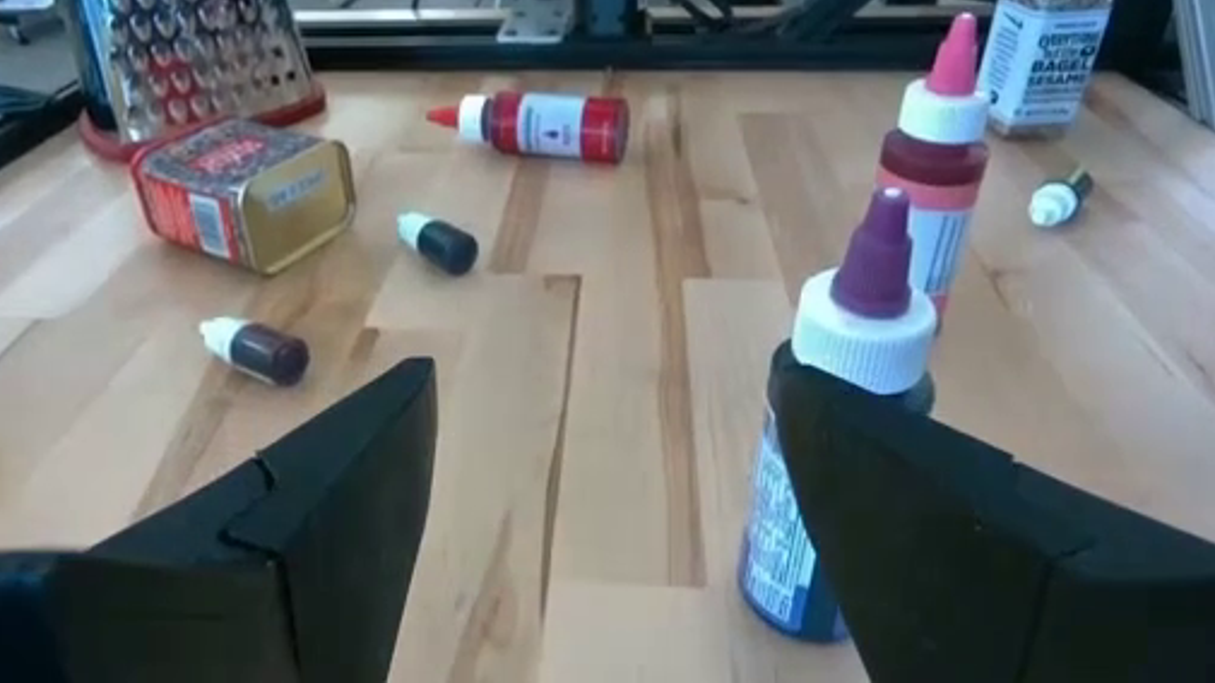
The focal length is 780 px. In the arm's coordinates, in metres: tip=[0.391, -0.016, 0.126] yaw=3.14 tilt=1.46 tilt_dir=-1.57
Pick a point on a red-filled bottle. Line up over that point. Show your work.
Red-filled bottle: pixel (934, 155)
Going straight down, the gripper lands: below the image
Offset right in the image ~ 0.124 m
Offset up in the image ~ 0.163 m
Image right, in the arm's axes = (cos(yaw), sin(yaw)) = (cos(3.14), sin(3.14)) = (-1.000, 0.002)
Image up, in the arm's axes = (-sin(yaw), cos(yaw)) = (-0.002, -1.000)
Move = offset right * image right + offset up * image up = 0.124 * (-1.000, 0.002) + 0.163 * (-0.002, -1.000) = (-0.124, -0.163) m
New position = tip + move = (0.391, -0.016) + (-0.124, -0.163) = (0.267, -0.179) m
Length of the move = sqrt((-0.124)**2 + (-0.163)**2) = 0.205 m
Lined up before moving (within 0.02 m)? 0.205 >= 0.02, so no
